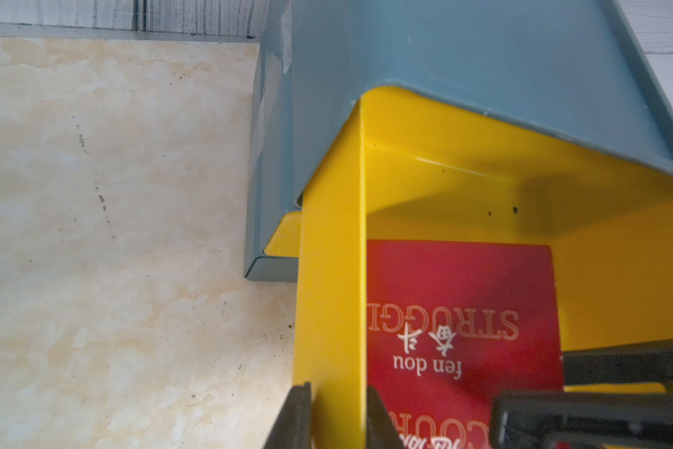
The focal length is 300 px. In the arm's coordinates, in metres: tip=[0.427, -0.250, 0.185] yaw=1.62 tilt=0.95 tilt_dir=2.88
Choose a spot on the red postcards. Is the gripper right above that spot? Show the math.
Red postcards: at (460, 307)
Going straight down, the gripper lands at: (324, 393)
Gap right in the image ≈ 0.067 m
Gap up in the image ≈ 0.030 m
Image right, in the arm's axes = (cos(yaw), sin(yaw)) = (cos(1.62), sin(1.62)) = (-0.049, 0.999)
Image up, in the arm's axes = (-sin(yaw), cos(yaw)) = (-0.999, -0.049)
Move = gap right · image right + gap up · image up = 0.067 · (-0.049, 0.999) + 0.030 · (-0.999, -0.049) = (-0.033, 0.065) m
Goal = tip + move = (0.427, -0.250) + (-0.033, 0.065) = (0.394, -0.185) m
Length of the move = √((-0.033)² + 0.065²) = 0.073 m
Lined up (within 0.02 m)? 0.073 ≥ 0.02, so no
